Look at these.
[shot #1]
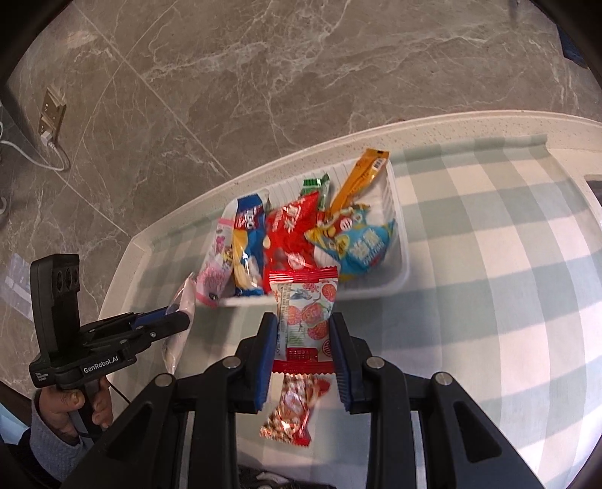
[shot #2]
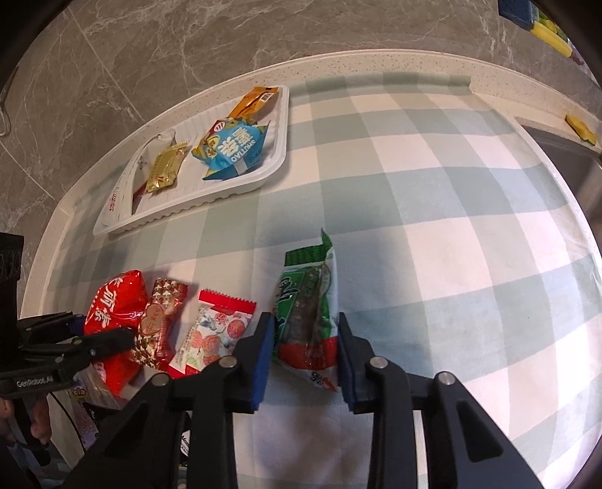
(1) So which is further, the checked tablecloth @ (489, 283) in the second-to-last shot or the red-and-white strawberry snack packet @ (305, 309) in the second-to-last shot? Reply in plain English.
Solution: I think the checked tablecloth.
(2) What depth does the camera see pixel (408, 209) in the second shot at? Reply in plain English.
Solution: Around 15.0 cm.
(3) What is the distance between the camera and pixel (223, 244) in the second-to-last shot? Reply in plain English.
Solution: Close to 28.0 cm.
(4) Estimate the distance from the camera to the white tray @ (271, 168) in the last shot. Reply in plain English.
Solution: That's 16.0 cm.
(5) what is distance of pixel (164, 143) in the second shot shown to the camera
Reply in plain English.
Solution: I'd estimate 27.2 cm.
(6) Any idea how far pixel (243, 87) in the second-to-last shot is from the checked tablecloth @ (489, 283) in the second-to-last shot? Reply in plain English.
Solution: About 35.1 cm.
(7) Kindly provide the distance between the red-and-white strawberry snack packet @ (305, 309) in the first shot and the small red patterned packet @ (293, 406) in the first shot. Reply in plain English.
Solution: Best guess: 11.4 cm.
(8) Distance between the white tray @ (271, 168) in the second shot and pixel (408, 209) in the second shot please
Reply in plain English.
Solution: Best guess: 10.4 cm.
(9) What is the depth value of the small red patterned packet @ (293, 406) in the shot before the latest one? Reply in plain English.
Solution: Around 17.3 cm.
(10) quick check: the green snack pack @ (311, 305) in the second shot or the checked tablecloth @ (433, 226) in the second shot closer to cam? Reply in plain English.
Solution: The green snack pack is nearer the lens.
